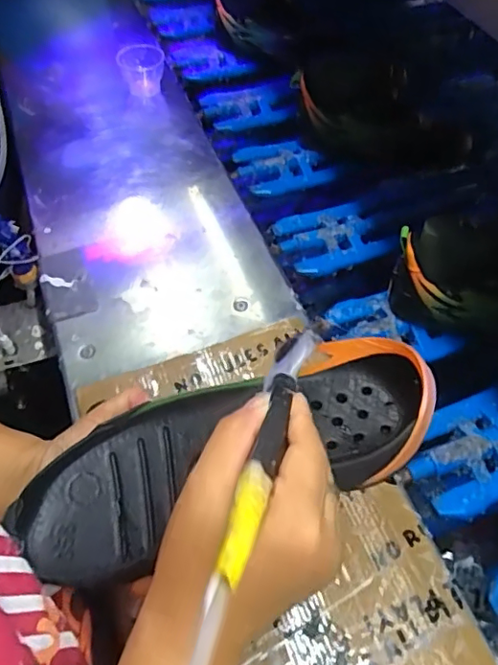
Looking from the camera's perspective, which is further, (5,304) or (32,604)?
(5,304)

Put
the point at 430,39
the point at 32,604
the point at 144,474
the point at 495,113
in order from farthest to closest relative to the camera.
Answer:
the point at 430,39 > the point at 495,113 > the point at 144,474 > the point at 32,604

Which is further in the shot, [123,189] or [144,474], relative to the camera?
[123,189]

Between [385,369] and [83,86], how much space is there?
1.26 meters

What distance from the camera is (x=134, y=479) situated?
35.1cm

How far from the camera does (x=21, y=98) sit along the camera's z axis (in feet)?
3.52

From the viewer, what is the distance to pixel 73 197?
0.66 meters

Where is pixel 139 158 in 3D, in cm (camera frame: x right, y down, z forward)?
(-14.1, -22.3, 69.0)

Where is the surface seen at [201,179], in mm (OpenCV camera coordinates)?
(-59, -189, 668)

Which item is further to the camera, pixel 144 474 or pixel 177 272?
pixel 177 272

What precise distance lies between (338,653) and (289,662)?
3.4cm

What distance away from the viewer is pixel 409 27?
3.528 ft

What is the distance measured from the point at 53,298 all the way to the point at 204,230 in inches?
7.19

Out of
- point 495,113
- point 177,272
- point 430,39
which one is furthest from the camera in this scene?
point 430,39

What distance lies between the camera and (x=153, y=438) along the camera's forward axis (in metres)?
0.37

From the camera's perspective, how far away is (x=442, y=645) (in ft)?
1.33

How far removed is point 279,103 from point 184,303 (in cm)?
41.4

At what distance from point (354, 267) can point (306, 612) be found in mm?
376

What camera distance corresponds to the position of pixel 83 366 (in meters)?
0.53

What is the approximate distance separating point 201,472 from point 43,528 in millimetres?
128

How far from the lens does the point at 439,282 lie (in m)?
0.54

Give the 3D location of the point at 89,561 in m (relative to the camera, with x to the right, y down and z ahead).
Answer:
(-0.087, 0.123, 0.315)

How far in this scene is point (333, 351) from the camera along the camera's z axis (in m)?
0.36
